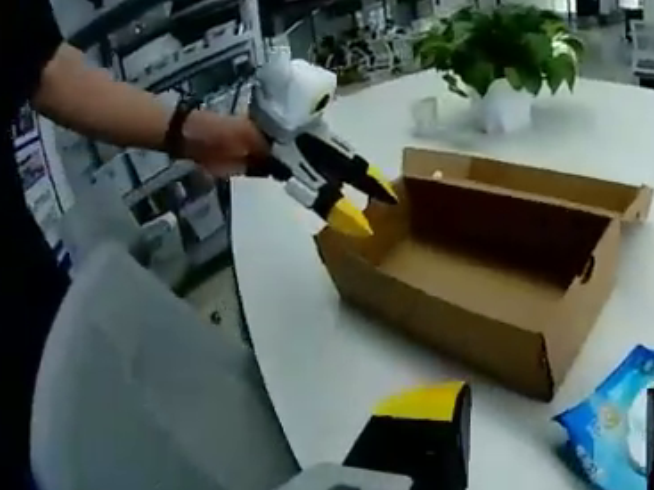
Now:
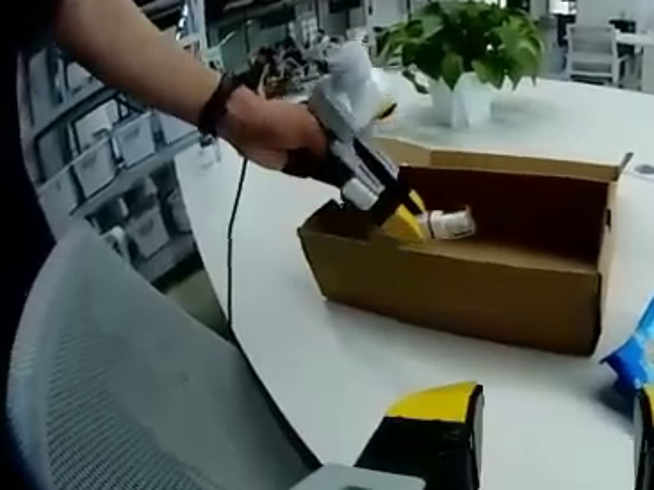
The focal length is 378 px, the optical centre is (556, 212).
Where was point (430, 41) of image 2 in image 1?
[462, 48]
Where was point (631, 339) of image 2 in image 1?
[585, 401]
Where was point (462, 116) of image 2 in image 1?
[497, 123]
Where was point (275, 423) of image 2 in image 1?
[268, 418]
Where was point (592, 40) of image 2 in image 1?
out of view
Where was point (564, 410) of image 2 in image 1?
[514, 455]
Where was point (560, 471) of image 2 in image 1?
out of view
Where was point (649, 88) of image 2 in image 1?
out of view
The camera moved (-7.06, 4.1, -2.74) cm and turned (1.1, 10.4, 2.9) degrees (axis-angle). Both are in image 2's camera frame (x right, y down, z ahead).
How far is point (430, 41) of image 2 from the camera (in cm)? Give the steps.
Same point in image 1: (462, 48)
Lens distortion: too large to triangulate
Depth: about 69.3 cm
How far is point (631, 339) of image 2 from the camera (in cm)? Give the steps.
Same point in image 1: (585, 401)
Lens distortion: too large to triangulate
Depth: about 26.1 cm
